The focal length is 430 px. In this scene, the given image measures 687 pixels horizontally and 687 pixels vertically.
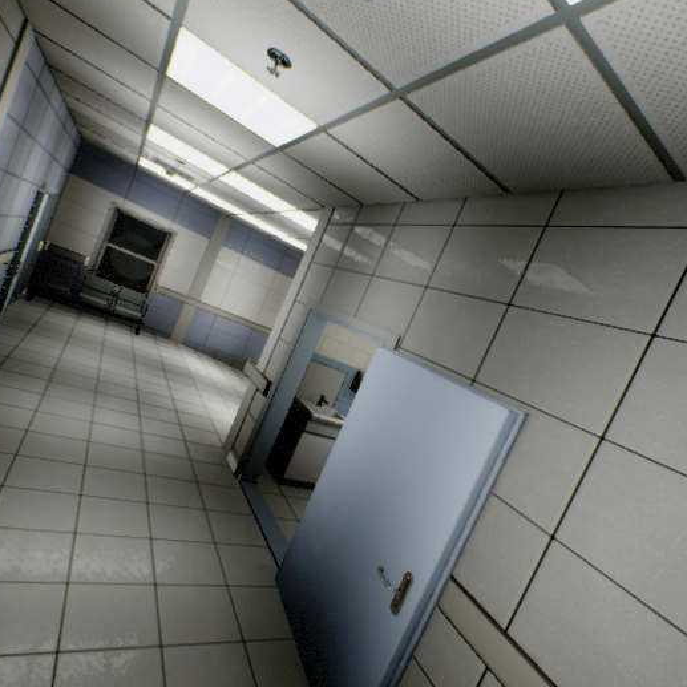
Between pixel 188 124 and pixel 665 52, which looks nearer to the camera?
pixel 665 52

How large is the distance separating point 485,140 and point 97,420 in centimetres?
475

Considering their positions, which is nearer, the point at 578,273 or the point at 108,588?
the point at 578,273

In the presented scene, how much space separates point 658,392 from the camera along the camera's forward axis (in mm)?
1639

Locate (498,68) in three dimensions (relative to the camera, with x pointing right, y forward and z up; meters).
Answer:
(0.63, 1.74, 1.10)

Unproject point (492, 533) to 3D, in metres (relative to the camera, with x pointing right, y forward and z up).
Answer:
(0.75, 2.02, -0.95)

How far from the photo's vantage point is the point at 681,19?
1212 mm

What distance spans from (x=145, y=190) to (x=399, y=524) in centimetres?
978

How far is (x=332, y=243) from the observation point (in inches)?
190

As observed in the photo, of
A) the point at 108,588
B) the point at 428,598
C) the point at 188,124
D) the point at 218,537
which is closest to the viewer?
the point at 428,598

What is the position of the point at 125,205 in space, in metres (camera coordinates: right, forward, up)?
(-4.66, 9.69, 2.94)

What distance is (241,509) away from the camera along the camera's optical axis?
13.8ft

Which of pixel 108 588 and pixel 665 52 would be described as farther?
pixel 108 588

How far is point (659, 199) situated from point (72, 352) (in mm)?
7429

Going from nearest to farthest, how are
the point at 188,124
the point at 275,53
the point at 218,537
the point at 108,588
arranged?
1. the point at 275,53
2. the point at 108,588
3. the point at 218,537
4. the point at 188,124

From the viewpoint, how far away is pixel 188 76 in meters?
3.33

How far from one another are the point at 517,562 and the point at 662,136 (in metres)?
1.90

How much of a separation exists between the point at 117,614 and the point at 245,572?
3.27ft

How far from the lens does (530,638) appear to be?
1703 mm

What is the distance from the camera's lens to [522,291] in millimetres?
2392

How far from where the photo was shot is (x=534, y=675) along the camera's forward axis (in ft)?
5.25

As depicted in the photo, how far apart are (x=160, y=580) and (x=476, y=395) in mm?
2473

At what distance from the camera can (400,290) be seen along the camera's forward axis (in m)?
3.42
